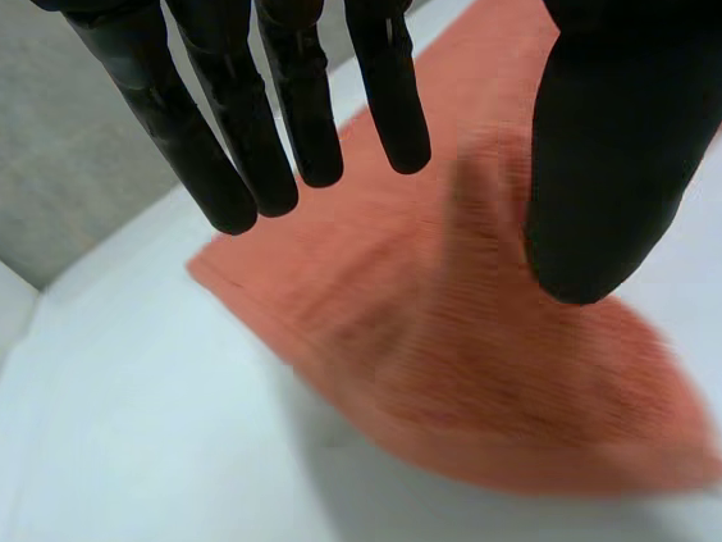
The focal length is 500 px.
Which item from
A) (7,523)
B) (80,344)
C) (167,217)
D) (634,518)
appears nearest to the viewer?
(634,518)

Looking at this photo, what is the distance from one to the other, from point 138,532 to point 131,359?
0.16m

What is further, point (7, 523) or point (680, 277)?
point (7, 523)

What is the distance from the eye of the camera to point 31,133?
2.008 ft

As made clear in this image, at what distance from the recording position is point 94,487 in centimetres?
23.4

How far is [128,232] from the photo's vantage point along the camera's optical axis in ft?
2.11

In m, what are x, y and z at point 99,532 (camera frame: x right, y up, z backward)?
(-0.107, -0.107, -0.208)

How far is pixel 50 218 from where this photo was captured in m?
0.66

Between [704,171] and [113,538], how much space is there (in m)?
0.26

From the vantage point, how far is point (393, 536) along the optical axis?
0.426 feet

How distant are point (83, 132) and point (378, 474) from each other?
641 millimetres

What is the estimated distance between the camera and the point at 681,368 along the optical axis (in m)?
0.12

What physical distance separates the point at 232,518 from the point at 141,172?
0.60 meters

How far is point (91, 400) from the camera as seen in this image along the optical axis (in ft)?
1.03

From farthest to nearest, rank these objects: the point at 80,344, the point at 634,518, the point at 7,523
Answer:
the point at 80,344, the point at 7,523, the point at 634,518

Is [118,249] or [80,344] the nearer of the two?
[80,344]

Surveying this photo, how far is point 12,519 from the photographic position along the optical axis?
255 millimetres

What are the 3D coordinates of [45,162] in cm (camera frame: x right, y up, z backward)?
(-39.1, 13.5, -63.0)

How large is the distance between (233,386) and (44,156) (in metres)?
0.55

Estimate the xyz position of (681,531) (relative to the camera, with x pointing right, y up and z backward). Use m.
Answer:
(0.067, -0.054, -0.103)

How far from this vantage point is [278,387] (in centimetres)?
21.2

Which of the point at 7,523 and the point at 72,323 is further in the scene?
the point at 72,323

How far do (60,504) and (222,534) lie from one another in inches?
4.74
